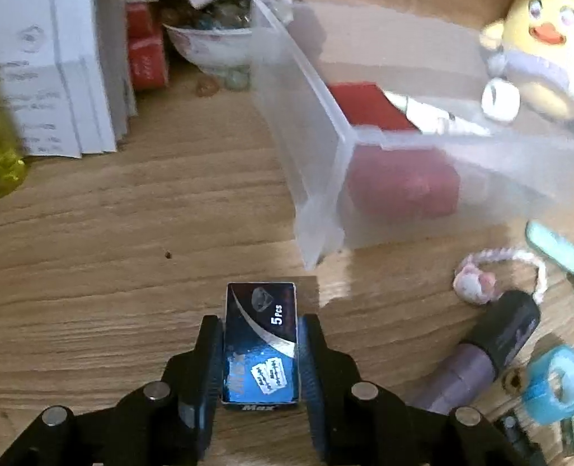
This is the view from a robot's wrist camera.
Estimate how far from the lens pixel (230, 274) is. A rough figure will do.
157 millimeters, roughly.
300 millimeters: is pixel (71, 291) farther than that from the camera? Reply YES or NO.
NO
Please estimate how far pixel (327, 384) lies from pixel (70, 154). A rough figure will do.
Roughly 209 millimeters.
